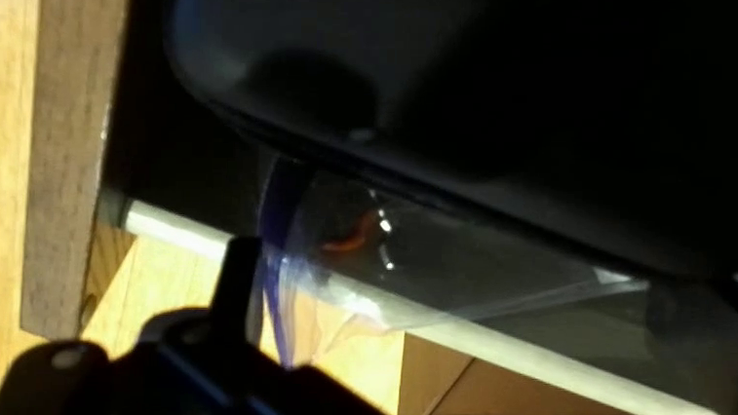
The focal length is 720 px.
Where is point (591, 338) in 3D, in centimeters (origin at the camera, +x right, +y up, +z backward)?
(6.1, -3.6, -20.4)

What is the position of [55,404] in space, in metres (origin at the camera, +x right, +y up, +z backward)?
(-0.043, -0.027, -0.095)

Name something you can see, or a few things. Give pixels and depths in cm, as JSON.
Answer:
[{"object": "case", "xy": [502, 73], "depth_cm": 13.2}]

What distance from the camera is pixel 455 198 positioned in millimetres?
146

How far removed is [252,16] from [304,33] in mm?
10

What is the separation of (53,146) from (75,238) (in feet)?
0.08

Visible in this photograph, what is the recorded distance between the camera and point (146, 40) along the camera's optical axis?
0.14 metres

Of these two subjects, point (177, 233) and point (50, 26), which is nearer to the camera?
point (50, 26)

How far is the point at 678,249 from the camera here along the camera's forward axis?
14.9 cm

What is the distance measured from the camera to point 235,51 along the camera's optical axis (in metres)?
0.14

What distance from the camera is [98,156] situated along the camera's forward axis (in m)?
0.14

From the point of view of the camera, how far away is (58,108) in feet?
0.44

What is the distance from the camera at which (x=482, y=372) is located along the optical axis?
1.538 ft

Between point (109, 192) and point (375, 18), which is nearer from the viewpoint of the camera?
point (375, 18)

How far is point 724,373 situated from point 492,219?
1.96 inches

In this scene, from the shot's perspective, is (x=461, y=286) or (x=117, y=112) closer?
(x=117, y=112)

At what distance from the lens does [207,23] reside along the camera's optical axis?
0.436ft
